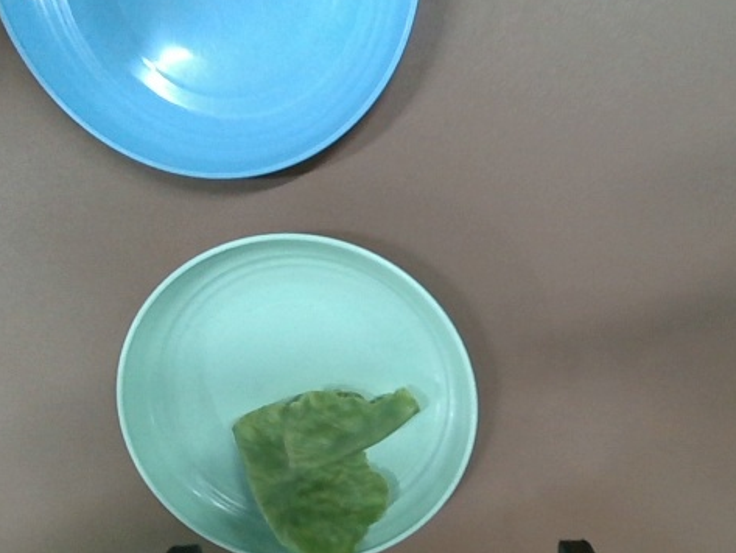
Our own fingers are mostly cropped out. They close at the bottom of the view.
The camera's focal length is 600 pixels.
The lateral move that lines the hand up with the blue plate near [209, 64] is four inches left.
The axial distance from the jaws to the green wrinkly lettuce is seven inches.
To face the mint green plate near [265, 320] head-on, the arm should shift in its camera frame up.
